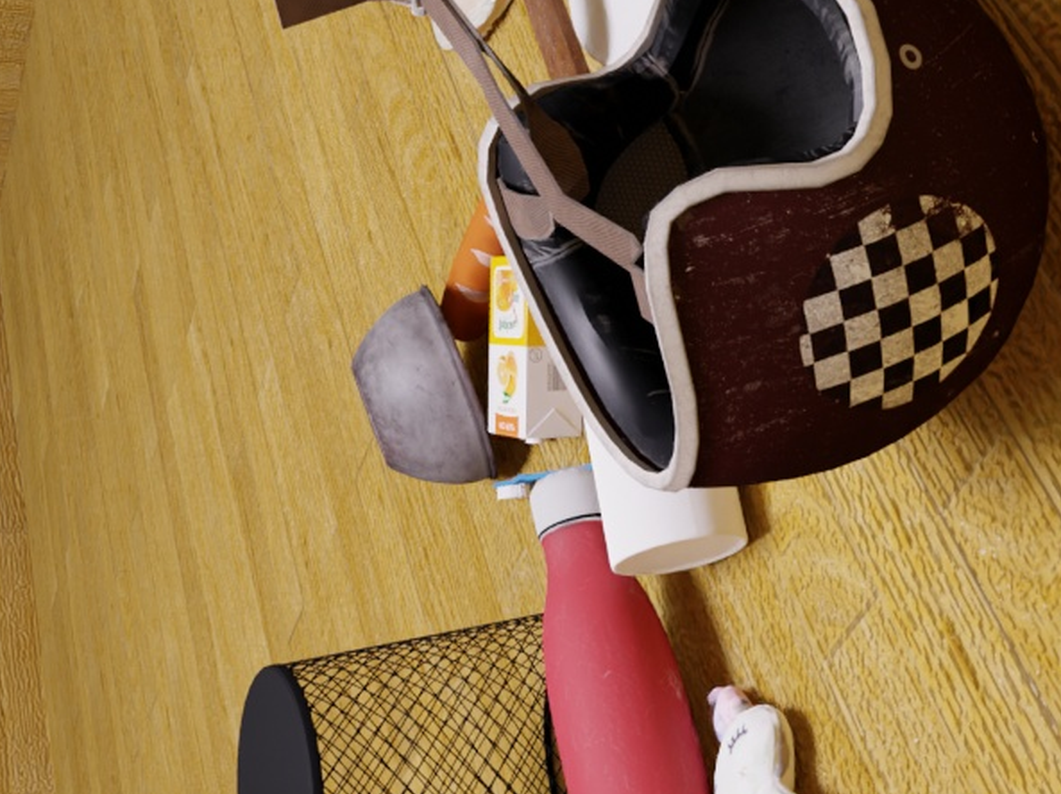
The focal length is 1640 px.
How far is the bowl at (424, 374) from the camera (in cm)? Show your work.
Edge pixels: (396, 301), (467, 483)
Real size: about 13.6 cm
Apparent size = sqrt((467 - 396)^2 + (483 - 301)^2) = 195 px
Depth = focal length * real size / apparent size = 1640 * 13.6 / 195 = 114.4 cm
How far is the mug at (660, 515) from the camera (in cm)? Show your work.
Edge pixels: (596, 495), (740, 495)
Real size: about 7.9 cm
Apparent size = 740 - 596 = 144 px
Depth = focal length * real size / apparent size = 1640 * 7.9 / 144 = 90.0 cm
